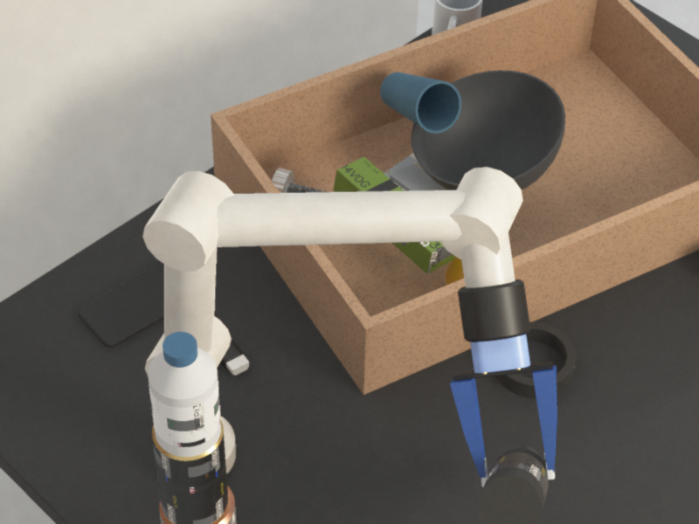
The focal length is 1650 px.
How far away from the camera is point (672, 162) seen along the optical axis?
2.20m

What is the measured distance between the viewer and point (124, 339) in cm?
197.8

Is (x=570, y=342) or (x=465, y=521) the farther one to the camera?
(x=570, y=342)

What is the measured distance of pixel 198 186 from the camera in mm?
1560

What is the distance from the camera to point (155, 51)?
2.41 metres

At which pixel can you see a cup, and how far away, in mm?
[422,100], 2126 mm

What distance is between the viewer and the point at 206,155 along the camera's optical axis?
2649mm

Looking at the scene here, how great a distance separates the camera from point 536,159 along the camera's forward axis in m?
2.12

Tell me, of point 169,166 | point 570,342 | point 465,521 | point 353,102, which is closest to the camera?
point 465,521

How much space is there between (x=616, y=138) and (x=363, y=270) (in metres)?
0.42

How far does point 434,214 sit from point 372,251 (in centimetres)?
47.4

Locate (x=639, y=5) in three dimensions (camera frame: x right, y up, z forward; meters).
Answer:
(0.426, 0.377, 2.423)

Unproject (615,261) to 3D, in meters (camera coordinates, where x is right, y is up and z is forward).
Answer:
(0.325, 0.001, 2.015)

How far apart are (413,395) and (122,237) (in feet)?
1.45

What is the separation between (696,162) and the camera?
7.220 ft

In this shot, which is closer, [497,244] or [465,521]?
[497,244]

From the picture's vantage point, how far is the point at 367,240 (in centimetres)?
161.0

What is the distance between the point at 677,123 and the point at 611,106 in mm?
101
